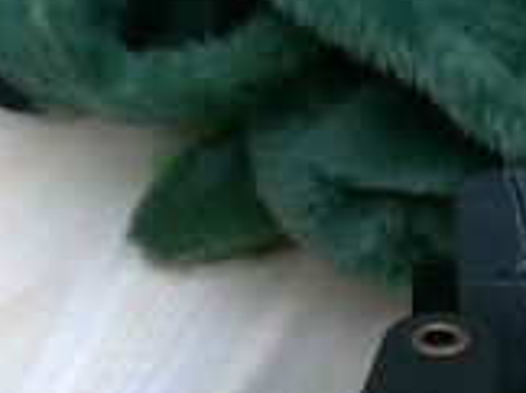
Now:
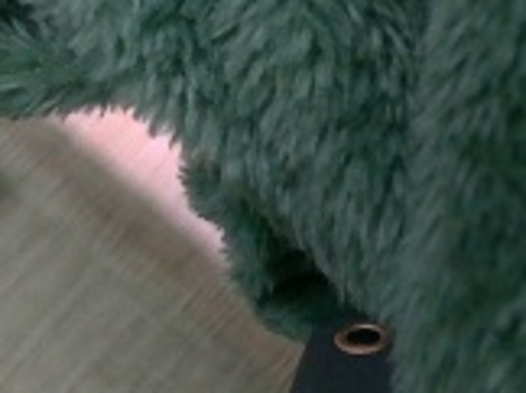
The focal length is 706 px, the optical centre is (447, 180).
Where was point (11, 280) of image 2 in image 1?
out of view
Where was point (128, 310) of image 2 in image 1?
out of view
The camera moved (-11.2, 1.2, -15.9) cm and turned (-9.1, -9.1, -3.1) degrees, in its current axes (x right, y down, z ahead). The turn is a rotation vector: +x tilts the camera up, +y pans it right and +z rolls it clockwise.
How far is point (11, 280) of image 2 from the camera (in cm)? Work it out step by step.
Match in image 1: out of view, so can't triangulate
Depth by eye ≈ 29.5 cm
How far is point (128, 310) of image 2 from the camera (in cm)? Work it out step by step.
Match in image 1: out of view, so can't triangulate
Depth by eye ≈ 29.0 cm
